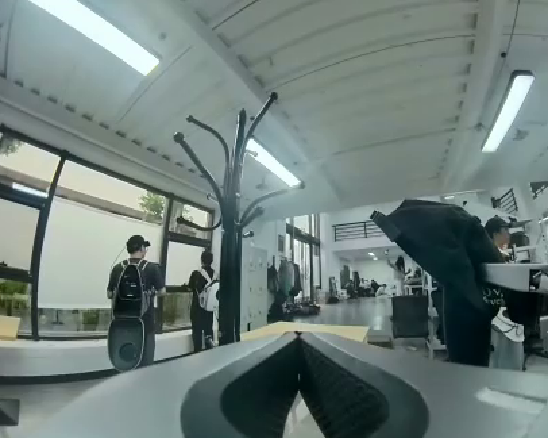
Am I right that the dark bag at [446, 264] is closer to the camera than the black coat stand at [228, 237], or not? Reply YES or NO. YES
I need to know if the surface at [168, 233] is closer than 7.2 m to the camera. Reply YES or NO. YES
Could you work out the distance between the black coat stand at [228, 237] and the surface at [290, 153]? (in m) 2.428 m
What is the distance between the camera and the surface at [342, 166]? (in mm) 2977 mm
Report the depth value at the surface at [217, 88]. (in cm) 175.7 cm
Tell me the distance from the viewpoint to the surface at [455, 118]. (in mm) 1689 mm
